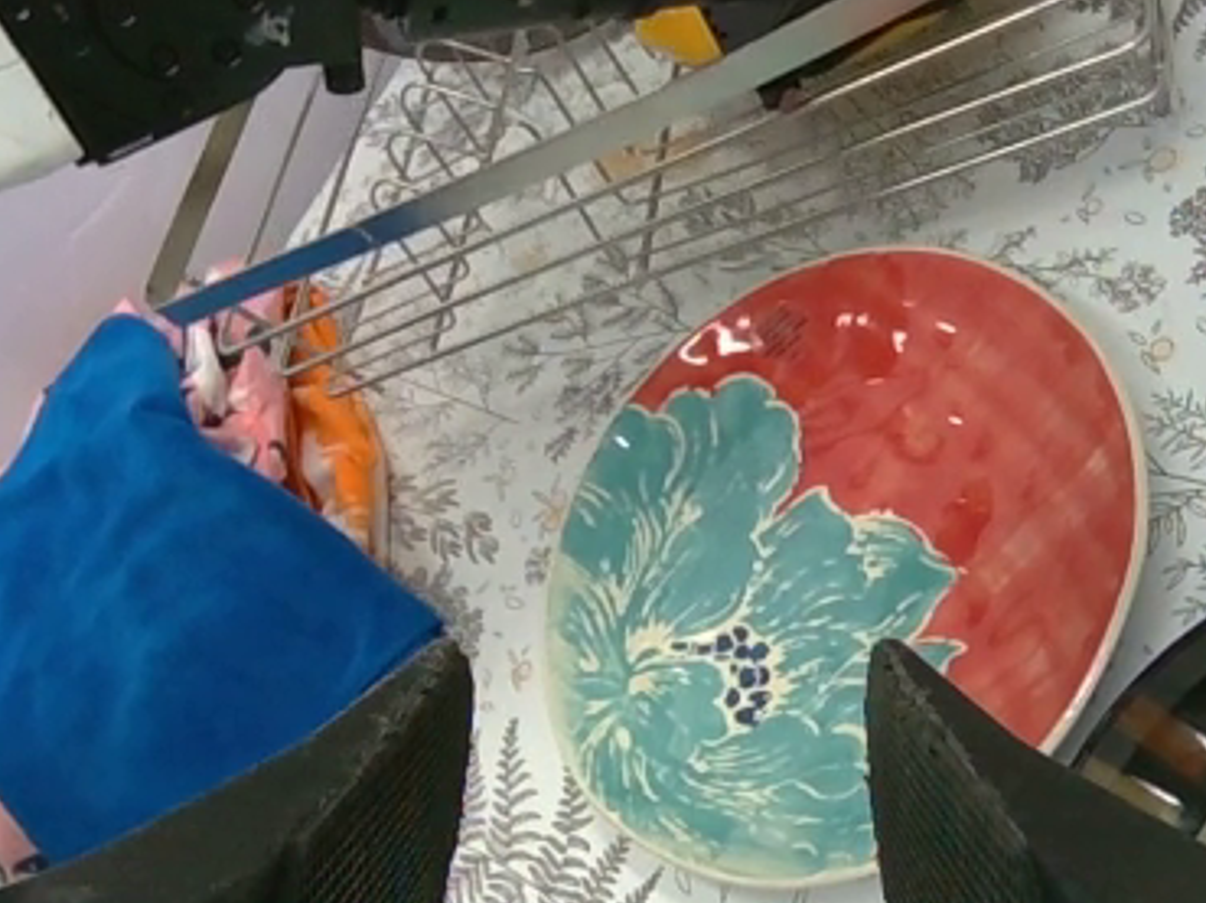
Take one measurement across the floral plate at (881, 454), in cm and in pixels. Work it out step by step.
Actual span ≈ 21.1 cm
Opposite edges: (566, 751), (1110, 375)
Span in pixels = √((1110 − 566)² + (751 − 375)²) = 661 px
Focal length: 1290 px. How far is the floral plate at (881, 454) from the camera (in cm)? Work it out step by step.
Depth = focal length × actual span ÷ span in pixels = 1290 × 21.1 ÷ 661 = 41.2 cm
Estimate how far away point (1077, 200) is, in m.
0.434
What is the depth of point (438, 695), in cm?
12.8
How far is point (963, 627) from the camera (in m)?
0.381
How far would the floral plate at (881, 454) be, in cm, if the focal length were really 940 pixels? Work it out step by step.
Depth = focal length × actual span ÷ span in pixels = 940 × 21.1 ÷ 661 = 30.0 cm
